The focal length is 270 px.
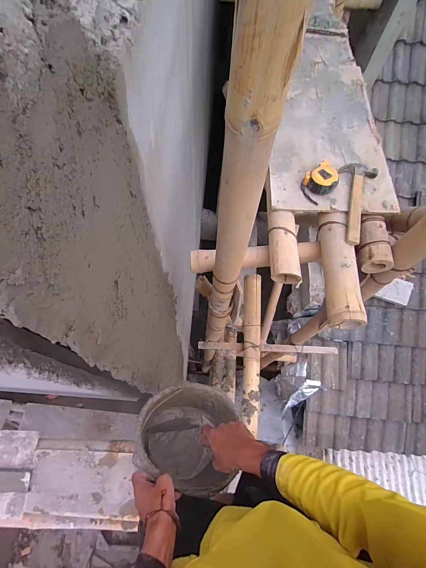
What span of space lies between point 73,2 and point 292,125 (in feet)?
2.30

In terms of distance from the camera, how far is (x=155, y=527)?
426 mm

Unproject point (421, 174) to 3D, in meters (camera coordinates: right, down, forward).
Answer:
(1.709, -0.893, 2.240)

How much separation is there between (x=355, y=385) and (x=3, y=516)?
228.9 centimetres

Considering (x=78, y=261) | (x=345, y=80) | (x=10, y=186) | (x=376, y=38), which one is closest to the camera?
(x=10, y=186)

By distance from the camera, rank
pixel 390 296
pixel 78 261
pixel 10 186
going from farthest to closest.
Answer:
pixel 390 296, pixel 78 261, pixel 10 186

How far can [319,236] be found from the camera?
29.09 inches

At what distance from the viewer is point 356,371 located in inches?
86.57

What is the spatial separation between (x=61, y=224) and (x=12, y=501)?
143.6 cm

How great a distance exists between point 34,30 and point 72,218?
15.0cm

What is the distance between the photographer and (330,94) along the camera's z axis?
89.6cm

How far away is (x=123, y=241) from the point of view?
45.7 cm

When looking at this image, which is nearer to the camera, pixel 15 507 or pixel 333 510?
pixel 333 510

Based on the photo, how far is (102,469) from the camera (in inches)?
46.05

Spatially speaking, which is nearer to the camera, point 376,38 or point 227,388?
point 376,38

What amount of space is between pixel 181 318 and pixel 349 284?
108.2 cm

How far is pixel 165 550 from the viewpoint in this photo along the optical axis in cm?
40.9

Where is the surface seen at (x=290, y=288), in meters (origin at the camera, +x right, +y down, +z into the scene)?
(0.700, 0.044, 2.472)

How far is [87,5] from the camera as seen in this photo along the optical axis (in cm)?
30.9

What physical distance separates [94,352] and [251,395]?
1141 millimetres

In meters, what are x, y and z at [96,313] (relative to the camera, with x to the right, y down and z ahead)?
(-0.157, 0.040, 0.369)

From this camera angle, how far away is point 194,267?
0.73m

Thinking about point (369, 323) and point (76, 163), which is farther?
point (369, 323)
